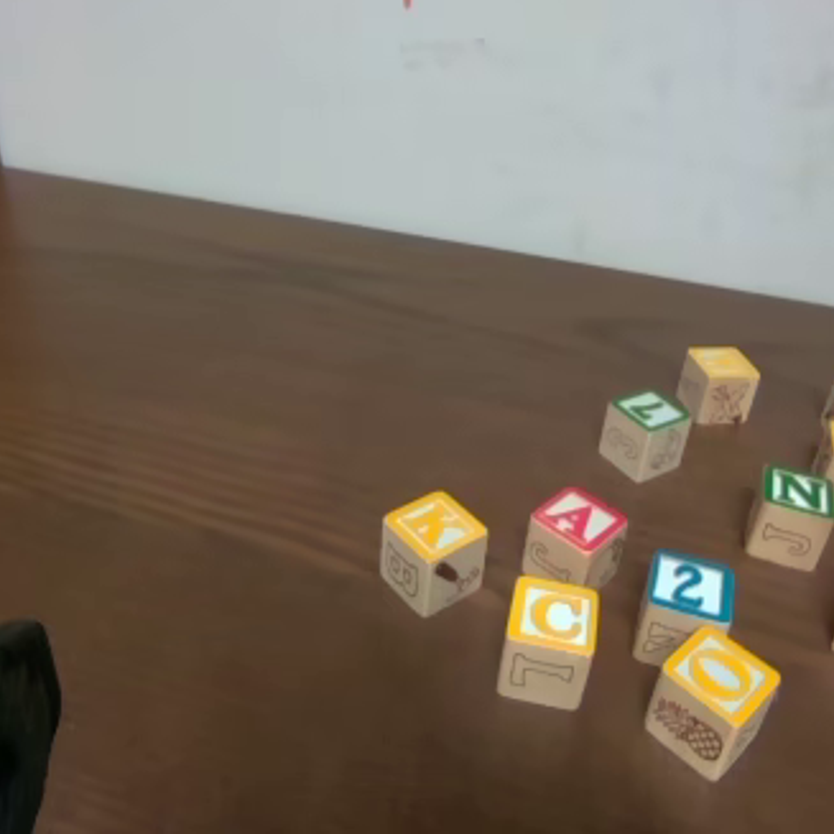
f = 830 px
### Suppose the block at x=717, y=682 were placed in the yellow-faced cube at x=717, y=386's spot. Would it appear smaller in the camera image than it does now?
yes

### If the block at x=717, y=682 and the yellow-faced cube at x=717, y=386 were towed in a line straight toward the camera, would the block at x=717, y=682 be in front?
yes

